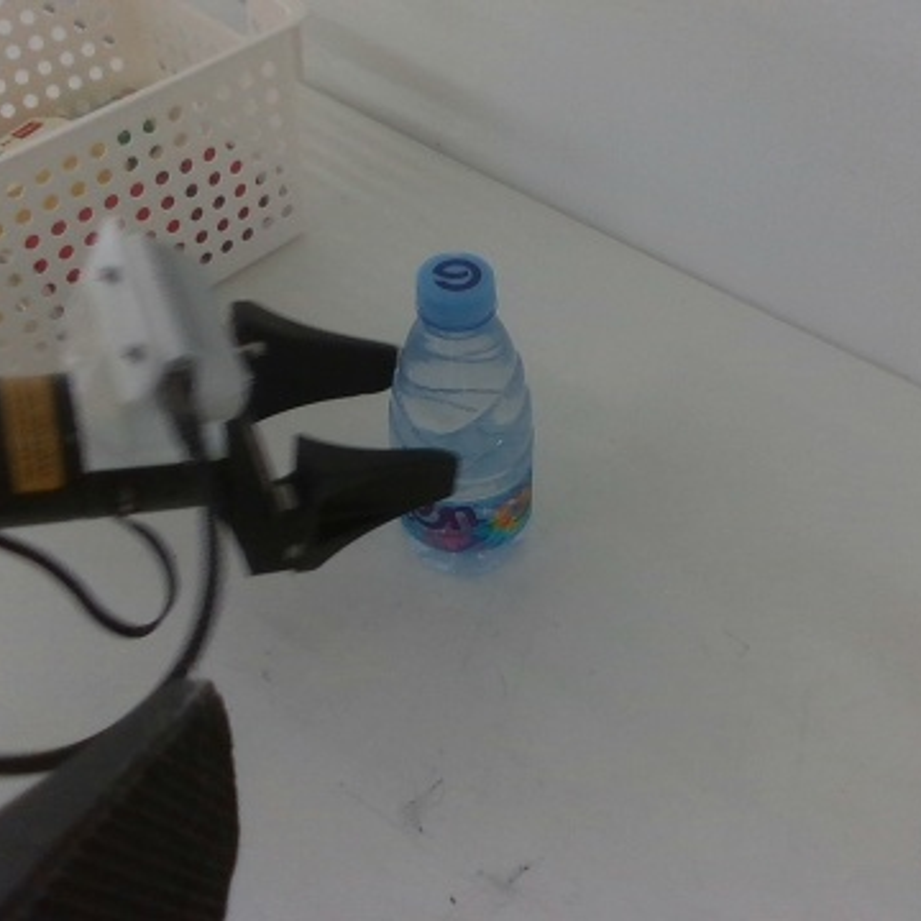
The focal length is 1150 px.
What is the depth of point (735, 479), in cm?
60.7
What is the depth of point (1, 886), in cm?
7.8
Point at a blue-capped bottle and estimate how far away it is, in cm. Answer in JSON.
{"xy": [459, 408], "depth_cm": 48.0}
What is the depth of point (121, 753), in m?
0.098
